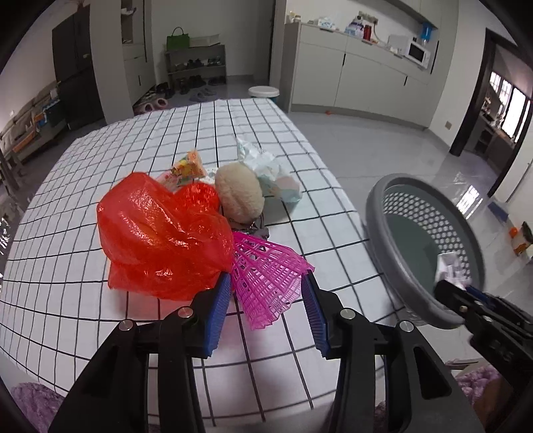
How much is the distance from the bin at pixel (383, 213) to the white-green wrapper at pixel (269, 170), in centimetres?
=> around 14.7 cm
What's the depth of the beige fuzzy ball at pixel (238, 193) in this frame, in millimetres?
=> around 194 mm
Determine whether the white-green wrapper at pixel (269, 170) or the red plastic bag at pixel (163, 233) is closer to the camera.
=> the red plastic bag
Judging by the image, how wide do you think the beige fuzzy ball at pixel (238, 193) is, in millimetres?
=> around 43 mm
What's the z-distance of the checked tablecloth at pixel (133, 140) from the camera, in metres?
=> around 0.370 m
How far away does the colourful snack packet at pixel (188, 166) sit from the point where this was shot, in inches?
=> around 9.7 in
